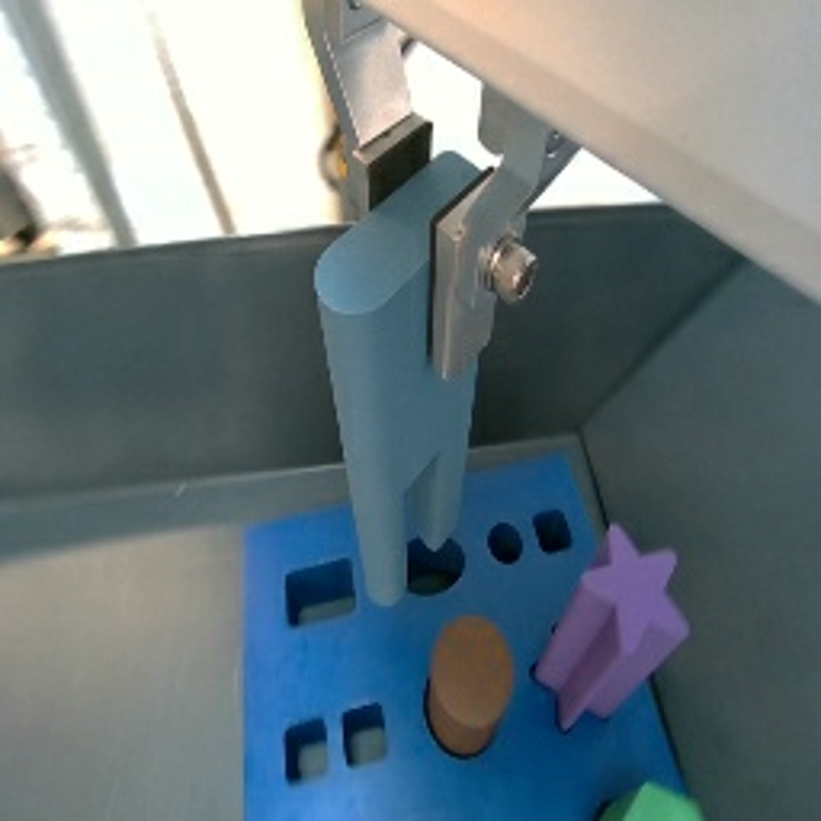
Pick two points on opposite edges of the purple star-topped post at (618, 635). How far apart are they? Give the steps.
Physical span ≈ 8.8 cm
Opposite edges: (575, 720), (664, 549)
Span in pixels = √((664 - 575)² + (720 - 549)²) = 193 px
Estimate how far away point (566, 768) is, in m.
0.269
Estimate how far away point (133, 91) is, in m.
0.330
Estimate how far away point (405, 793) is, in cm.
26.4
